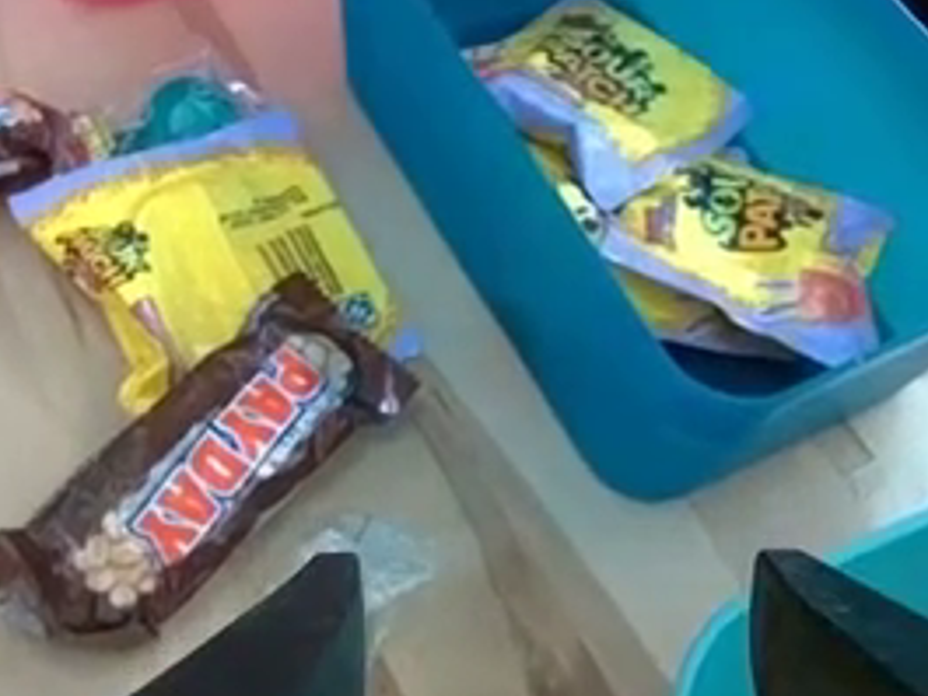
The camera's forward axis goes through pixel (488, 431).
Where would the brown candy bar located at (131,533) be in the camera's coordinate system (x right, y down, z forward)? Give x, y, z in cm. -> (-7.3, 2.3, 23.9)
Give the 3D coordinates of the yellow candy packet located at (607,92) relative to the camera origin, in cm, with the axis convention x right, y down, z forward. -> (3.7, -9.5, 33.3)
